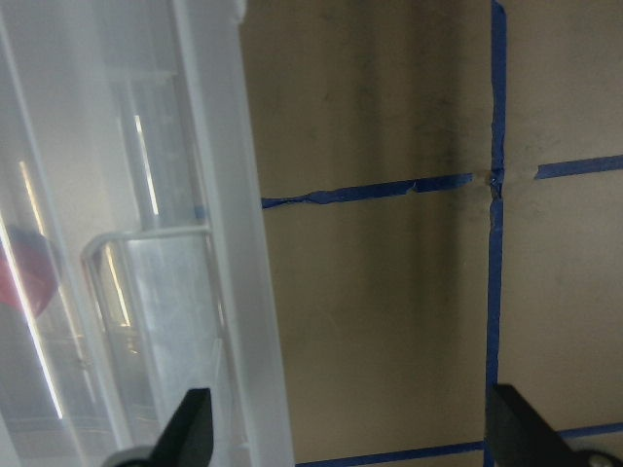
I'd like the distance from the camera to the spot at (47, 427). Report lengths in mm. 356 mm
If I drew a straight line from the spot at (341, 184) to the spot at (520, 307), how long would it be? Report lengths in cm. 17 cm
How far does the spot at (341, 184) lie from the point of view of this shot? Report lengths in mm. 313 mm
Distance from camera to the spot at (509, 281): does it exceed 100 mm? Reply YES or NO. YES
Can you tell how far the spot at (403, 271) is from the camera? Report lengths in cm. 34 cm
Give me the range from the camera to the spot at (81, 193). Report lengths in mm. 301 mm
